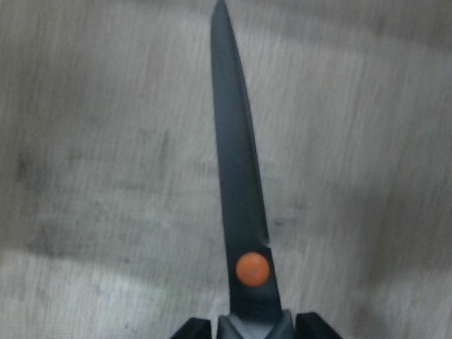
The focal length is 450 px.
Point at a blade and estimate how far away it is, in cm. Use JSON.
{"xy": [253, 304], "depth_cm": 14.6}
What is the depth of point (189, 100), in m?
0.173
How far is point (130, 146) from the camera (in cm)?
17.1
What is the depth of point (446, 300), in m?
0.197
